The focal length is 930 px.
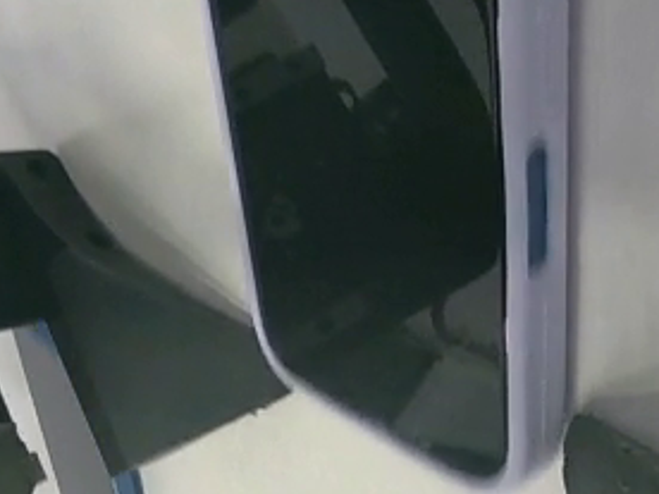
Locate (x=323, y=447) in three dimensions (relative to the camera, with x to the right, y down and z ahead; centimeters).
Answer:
(-0.1, 4.8, 21.9)

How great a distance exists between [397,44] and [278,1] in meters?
0.029

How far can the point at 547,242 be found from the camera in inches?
5.37

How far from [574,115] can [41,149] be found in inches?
8.05

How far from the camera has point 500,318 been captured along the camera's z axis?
141 mm

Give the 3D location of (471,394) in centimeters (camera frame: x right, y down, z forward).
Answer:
(2.3, 2.4, 15.2)

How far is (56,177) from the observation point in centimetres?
27.8

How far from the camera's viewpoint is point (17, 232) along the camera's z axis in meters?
0.270

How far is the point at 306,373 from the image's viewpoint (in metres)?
0.190

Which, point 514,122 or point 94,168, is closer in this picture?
point 514,122

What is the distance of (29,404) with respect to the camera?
1.332 feet

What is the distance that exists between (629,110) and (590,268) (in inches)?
0.98

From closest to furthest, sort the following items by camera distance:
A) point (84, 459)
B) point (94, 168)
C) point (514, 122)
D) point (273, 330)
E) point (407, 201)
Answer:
point (514, 122) → point (407, 201) → point (273, 330) → point (94, 168) → point (84, 459)

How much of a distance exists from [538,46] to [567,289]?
0.038 meters

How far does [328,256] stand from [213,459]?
0.124 meters

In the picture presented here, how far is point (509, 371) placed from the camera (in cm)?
14.4

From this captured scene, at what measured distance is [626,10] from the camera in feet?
0.393

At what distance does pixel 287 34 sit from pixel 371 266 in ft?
0.136

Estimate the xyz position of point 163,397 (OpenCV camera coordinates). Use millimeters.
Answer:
(-44, 40, 244)

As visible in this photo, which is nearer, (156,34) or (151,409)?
(156,34)

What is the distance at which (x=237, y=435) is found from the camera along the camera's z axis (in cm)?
25.5

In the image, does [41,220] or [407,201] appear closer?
[407,201]

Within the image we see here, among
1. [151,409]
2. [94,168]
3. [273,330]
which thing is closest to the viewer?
[273,330]
